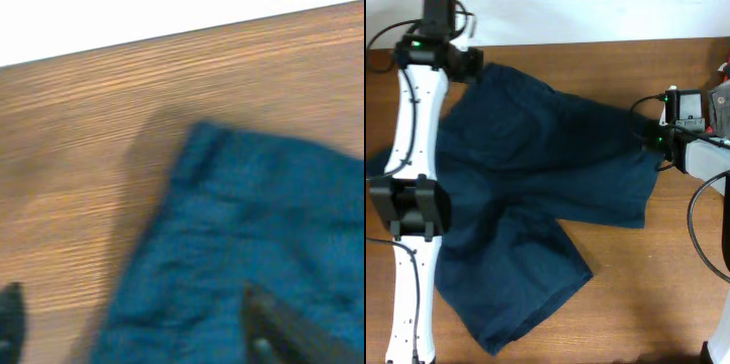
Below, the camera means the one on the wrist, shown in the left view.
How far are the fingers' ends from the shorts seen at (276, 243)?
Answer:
About 4.8 inches
